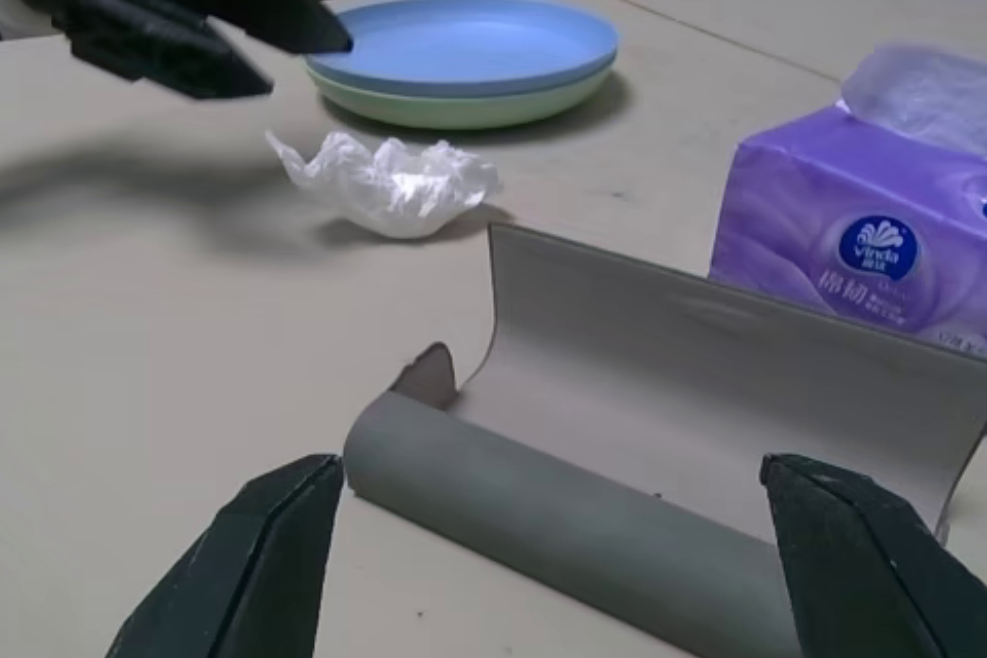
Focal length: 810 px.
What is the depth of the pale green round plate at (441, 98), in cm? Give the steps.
Physical size ≈ 14.6 cm
Endpoints: (327, 98), (585, 98)
Apparent size = 585 - 327 = 258 px
Depth = focal length · physical size / apparent size = 810 · 14.6 / 258 = 45.8 cm
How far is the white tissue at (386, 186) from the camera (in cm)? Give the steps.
Physical size ≈ 8.6 cm
Endpoints: (290, 177), (489, 197)
Apparent size = √((489 - 290)² + (197 - 177)²) = 200 px
Depth = focal length · physical size / apparent size = 810 · 8.6 / 200 = 34.8 cm
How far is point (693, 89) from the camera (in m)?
0.519
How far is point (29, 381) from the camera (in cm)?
27.5
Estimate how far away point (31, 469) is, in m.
0.243
